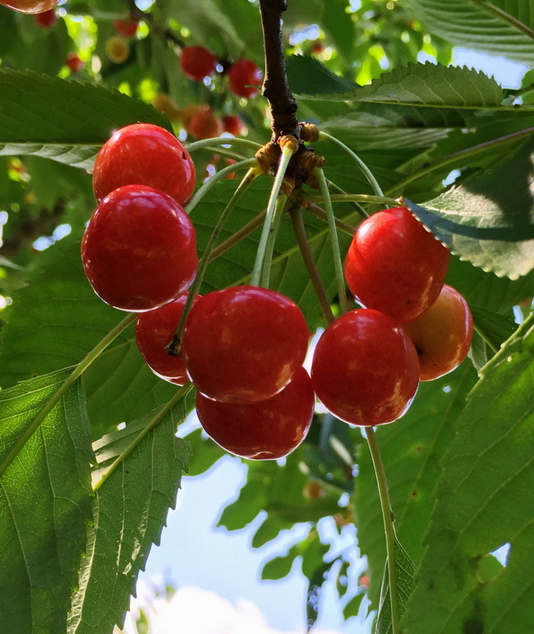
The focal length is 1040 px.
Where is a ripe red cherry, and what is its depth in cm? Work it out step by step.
Pixel: (139, 249)
Edges: (137, 185), (140, 310)
Size in pixels = √((140 - 137)² + (310 - 185)²) = 125 px
Actual size ≈ 2.1 cm
Depth = focal length · actual size / size in pixels = 1040 · 2.1 / 125 = 17.5 cm
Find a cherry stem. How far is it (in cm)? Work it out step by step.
Pixel: (207, 259)
Edges: (168, 351), (251, 159)
Size in pixels = √((251 - 168)² + (351 - 159)²) = 209 px
Actual size ≈ 3.9 cm
Depth = focal length · actual size / size in pixels = 1040 · 3.9 / 209 = 19.4 cm
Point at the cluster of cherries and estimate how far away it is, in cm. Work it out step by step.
Pixel: (265, 320)
Edges: (85, 232), (436, 376)
Size in pixels = √((436 - 85)² + (376 - 232)²) = 379 px
Actual size ≈ 6.6 cm
Depth = focal length · actual size / size in pixels = 1040 · 6.6 / 379 = 18.1 cm
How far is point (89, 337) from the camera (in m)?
0.25
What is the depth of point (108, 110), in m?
0.23
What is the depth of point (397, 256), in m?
0.18
